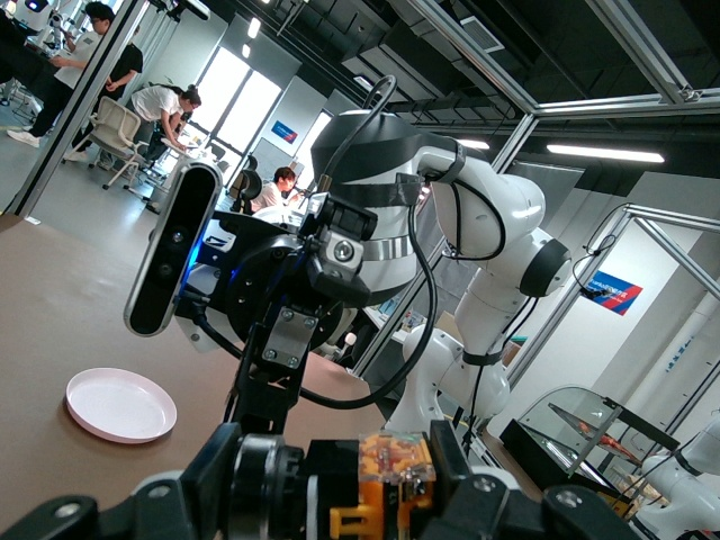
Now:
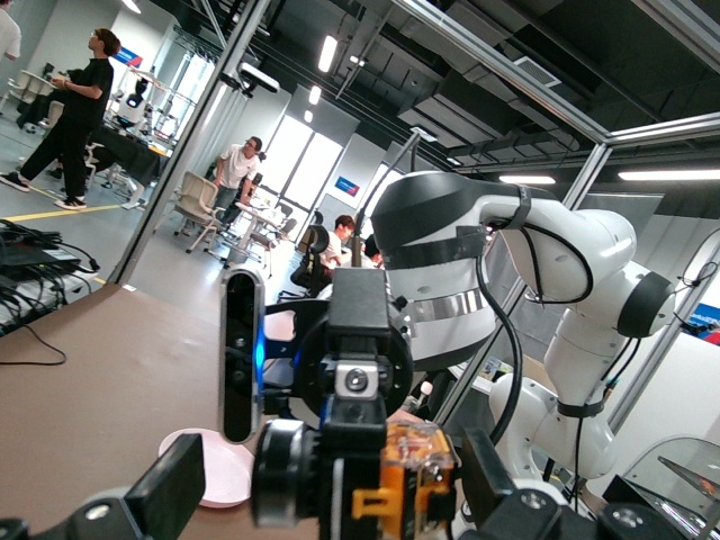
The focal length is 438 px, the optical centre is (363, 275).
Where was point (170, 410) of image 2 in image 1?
[80, 350]
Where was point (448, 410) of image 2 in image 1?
[368, 358]
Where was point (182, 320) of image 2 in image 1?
[96, 258]
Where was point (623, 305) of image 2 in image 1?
[527, 267]
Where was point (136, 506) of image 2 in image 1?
on the gripper
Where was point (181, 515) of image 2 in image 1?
on the gripper
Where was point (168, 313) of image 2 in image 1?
[79, 250]
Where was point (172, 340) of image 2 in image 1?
[84, 279]
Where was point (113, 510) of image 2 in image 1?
on the gripper
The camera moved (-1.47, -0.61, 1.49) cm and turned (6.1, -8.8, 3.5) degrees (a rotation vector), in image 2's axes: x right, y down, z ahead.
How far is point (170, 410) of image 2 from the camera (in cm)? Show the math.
Match in image 1: (80, 350)
Lens distortion: small
With the camera's turn undone = (80, 350) rotated by (-6.1, 8.8, -3.5) degrees = (168, 405)
Shift in y = 405 − 410 = -5 px, too small to triangulate
Estimated depth ≈ 89.2 cm
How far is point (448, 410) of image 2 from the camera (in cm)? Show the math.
Match in image 1: (368, 358)
Lens distortion: small
With the camera's turn undone = (368, 358) rotated by (-6.1, 8.8, -3.5) degrees = (444, 407)
Shift in x = 444 − 448 = -4 px, too small to triangulate
Estimated depth ≈ 158.3 cm
